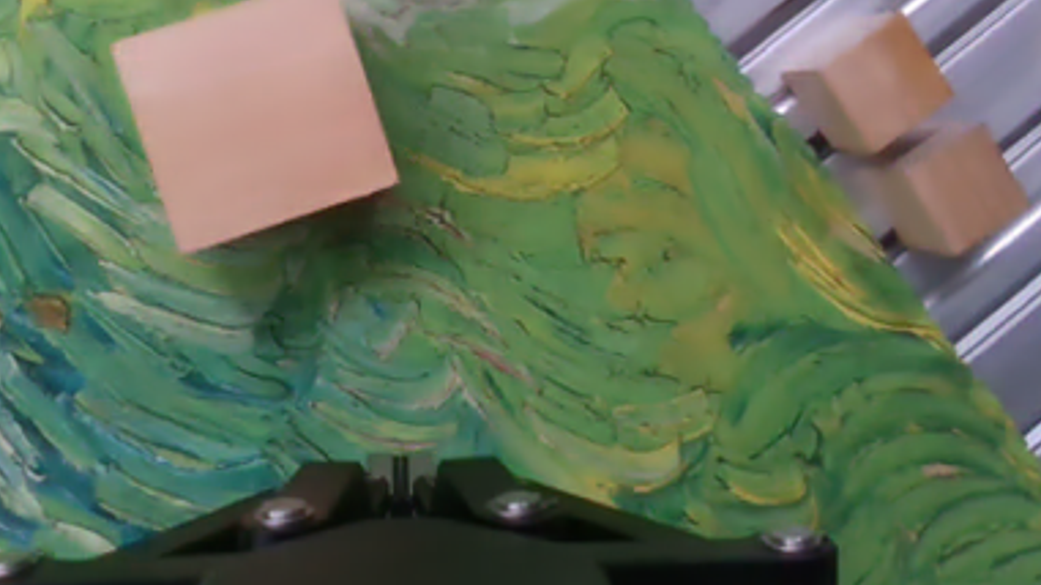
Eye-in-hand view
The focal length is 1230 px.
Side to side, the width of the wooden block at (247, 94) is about 5.9 cm.
